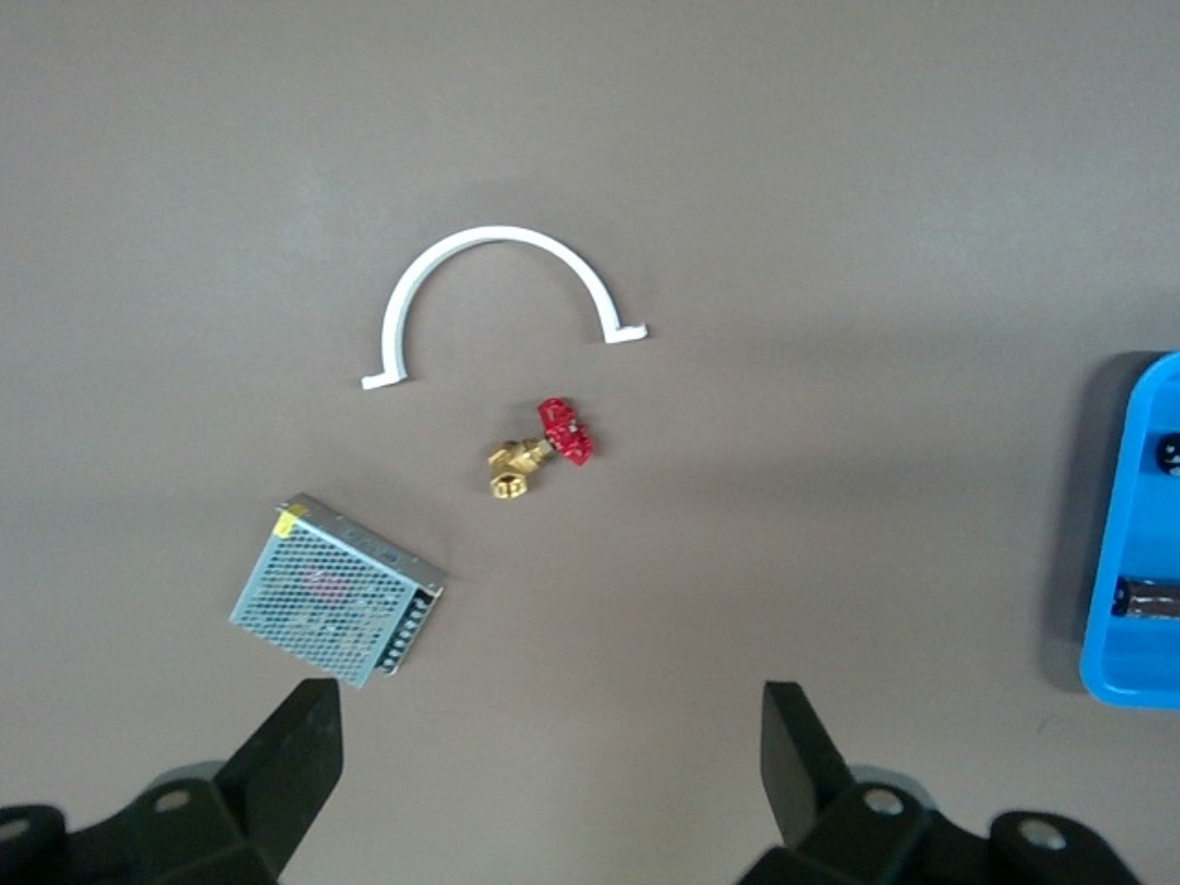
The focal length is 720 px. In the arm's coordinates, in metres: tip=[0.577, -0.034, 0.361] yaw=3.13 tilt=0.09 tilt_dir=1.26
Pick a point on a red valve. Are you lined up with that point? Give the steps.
Red valve: at (566, 434)
Where the gripper would land: (595, 446)
Error right in the picture ≈ -0.018 m
Error up in the picture ≈ 0.017 m
Picture right, in the arm's axes = (cos(yaw), sin(yaw)) = (cos(3.13), sin(3.13)) = (-1.000, 0.012)
Picture up, in the arm's axes = (-sin(yaw), cos(yaw)) = (-0.012, -1.000)
Move = error right * picture right + error up * picture up = -0.018 * (-1.000, 0.012) + 0.017 * (-0.012, -1.000) = (0.018, -0.017) m
New position = tip + move = (0.577, -0.034) + (0.018, -0.017) = (0.595, -0.051) m
Distance to move = sqrt(0.018^2 + (-0.017)^2) = 0.025 m
Lined up (within 0.02 m)? 0.025 >= 0.02, so no
